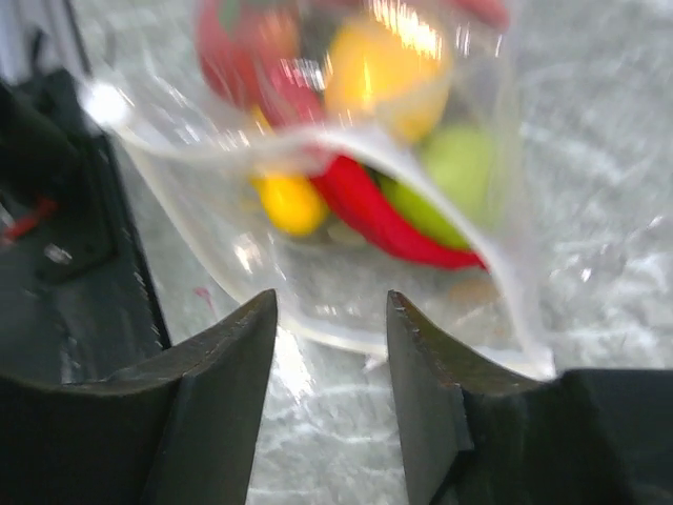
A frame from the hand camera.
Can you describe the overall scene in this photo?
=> A clear plastic container or bag holding colourful items that look like fruit and vegetables, in red, yellow and green, sits on a grey, marbled surface. Two dark gripper fingers reach in from the bottom of the view. Some dark equipment with a bit of red is visible on the left.
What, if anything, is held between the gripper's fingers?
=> Nothing; the fingers are open.
Not the pixel distance, the real one: how far is the spot at [602, 150] from the fake food at [384, 68]?
=> Approximately 6.4 inches
